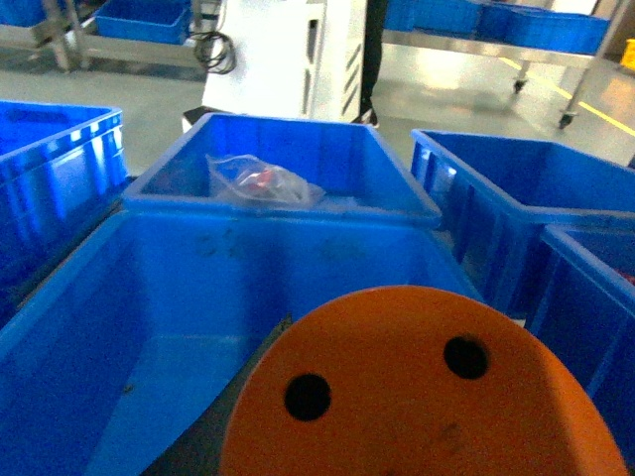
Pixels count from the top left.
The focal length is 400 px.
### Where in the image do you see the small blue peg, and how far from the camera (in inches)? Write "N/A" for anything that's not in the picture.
N/A

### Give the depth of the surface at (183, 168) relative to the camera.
23.3 inches.

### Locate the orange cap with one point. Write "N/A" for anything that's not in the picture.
(417, 398)

